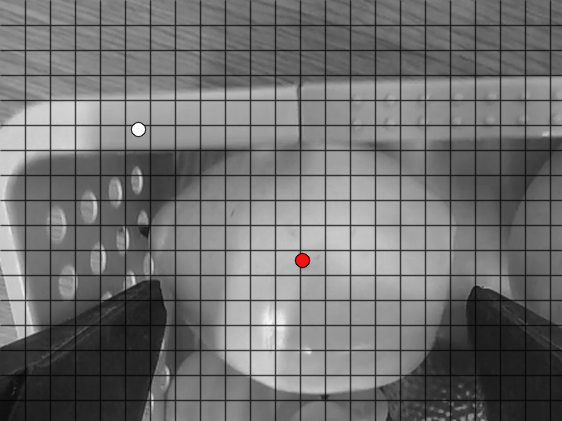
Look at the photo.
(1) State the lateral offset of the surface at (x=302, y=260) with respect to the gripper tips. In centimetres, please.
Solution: 0.2 centimeters to the left
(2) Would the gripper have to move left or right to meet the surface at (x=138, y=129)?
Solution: Left
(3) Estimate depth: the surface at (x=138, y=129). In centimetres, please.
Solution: 9.7 centimeters
